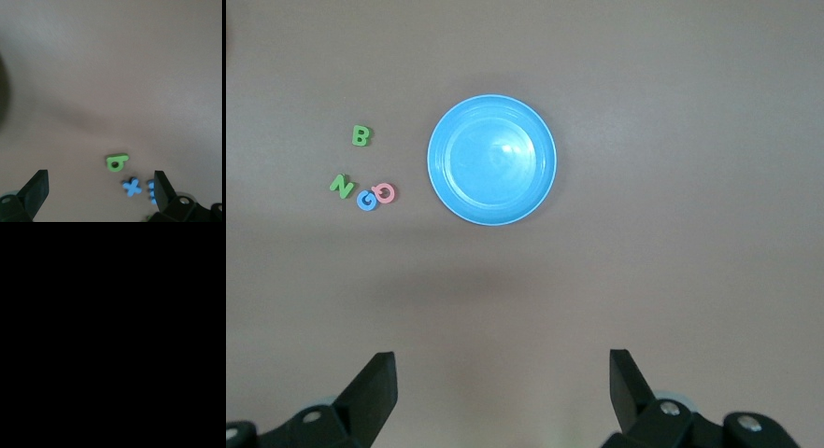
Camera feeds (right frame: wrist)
Q: If I'm looking through this camera, how far away is the blue plate at (493,159)?
A: 572 millimeters.
Q: Using depth, how far is pixel (719,144) from the blue plate at (493,159)?
A: 356 millimeters.
Q: Depth of pixel (408,181) from the viewer?
A: 583 millimeters.
Q: the depth at pixel (719,144)?
A: 563 millimeters.
Q: What distance is pixel (621,33) from the camera at?
A: 543 millimeters.
